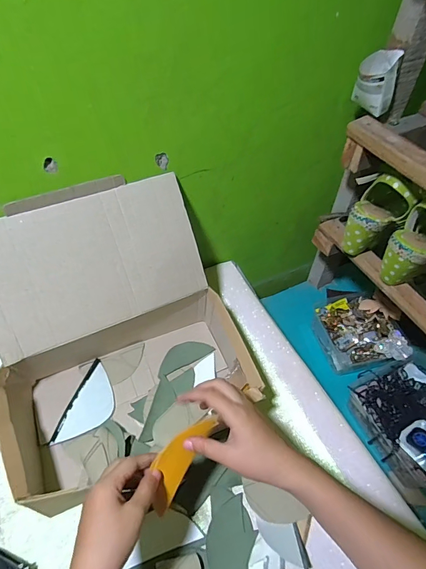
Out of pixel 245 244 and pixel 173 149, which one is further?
pixel 245 244

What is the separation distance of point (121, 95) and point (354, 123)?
13.52 inches

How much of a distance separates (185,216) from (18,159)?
233mm

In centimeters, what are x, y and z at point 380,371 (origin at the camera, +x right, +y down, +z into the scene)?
(32.4, 16.7, 69.2)

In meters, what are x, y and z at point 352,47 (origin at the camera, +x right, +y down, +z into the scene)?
(0.207, -0.351, 0.530)

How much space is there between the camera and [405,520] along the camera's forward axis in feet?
1.55

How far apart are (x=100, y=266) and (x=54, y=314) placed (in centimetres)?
9.5

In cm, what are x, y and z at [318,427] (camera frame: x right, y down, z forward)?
(16.4, 22.1, 55.3)

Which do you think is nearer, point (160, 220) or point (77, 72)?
point (77, 72)

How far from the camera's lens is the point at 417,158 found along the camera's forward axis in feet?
1.59

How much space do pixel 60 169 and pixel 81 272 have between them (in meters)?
0.14

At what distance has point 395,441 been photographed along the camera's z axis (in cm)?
61.3

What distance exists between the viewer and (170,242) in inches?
21.93

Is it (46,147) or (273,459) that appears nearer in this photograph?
(273,459)

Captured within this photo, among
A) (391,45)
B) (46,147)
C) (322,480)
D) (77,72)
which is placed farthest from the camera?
(391,45)

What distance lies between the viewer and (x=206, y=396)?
14.91 inches

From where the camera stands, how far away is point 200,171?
1.869ft

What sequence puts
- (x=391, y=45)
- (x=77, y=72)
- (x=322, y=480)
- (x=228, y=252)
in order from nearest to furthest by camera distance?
(x=322, y=480)
(x=77, y=72)
(x=391, y=45)
(x=228, y=252)

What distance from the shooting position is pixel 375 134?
0.52 m

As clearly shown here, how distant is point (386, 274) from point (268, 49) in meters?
0.38

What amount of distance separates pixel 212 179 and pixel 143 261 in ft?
0.59

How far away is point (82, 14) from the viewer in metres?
0.37

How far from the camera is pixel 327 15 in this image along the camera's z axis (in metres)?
0.48
